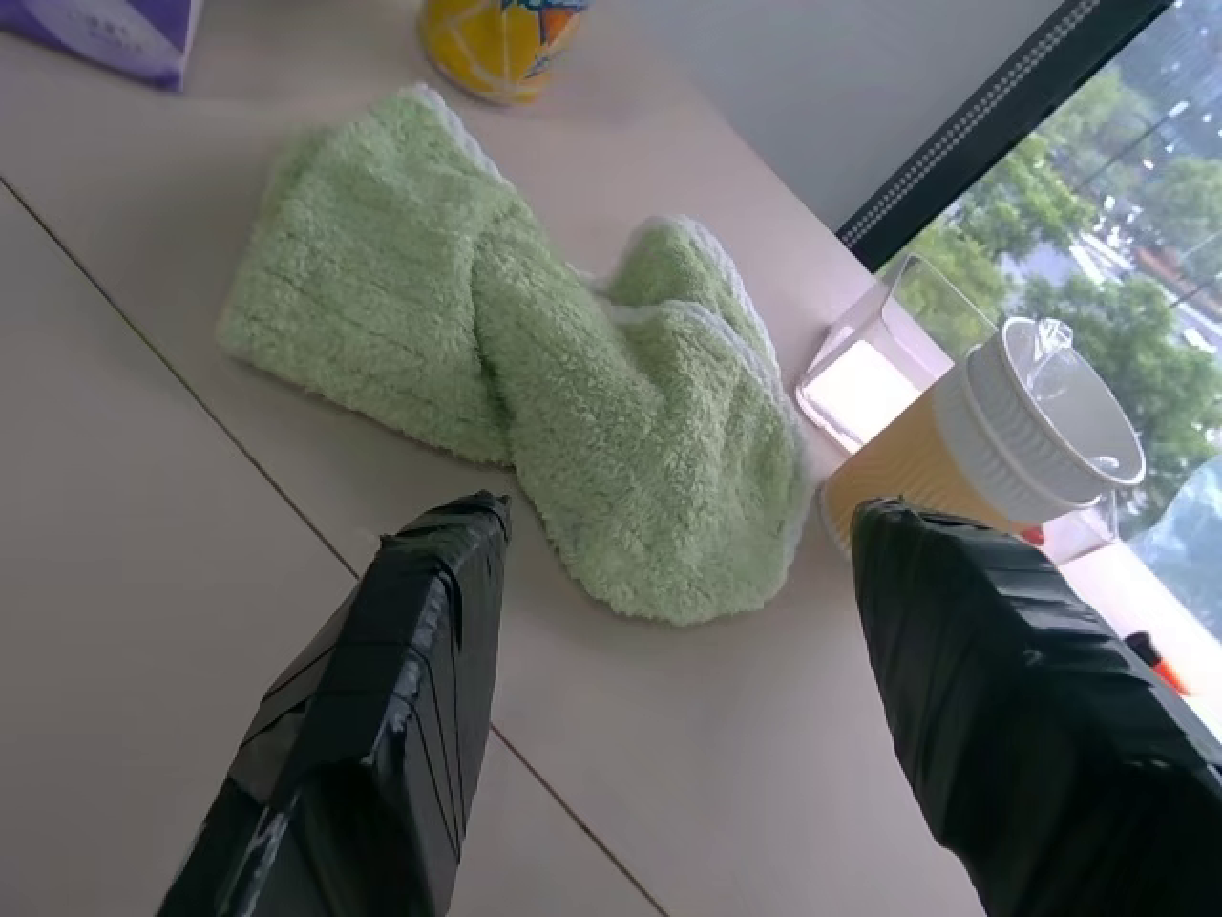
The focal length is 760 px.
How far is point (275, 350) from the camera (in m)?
0.203
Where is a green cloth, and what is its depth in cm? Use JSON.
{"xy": [516, 365], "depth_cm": 22.4}
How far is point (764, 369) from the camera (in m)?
0.280
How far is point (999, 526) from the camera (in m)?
0.280
